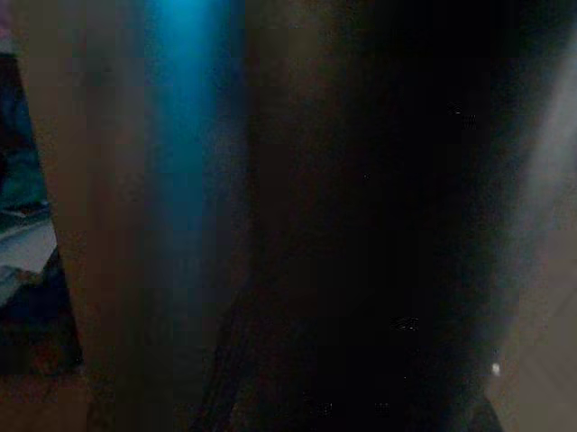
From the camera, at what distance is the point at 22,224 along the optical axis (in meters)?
0.626

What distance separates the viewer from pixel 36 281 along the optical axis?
0.629m

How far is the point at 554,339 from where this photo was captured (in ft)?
1.540

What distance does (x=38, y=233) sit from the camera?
623 millimetres

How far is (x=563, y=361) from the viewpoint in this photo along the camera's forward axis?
45.6 cm

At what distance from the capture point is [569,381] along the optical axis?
45.1 centimetres

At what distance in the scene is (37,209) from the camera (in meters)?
0.664

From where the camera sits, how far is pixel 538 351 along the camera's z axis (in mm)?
488
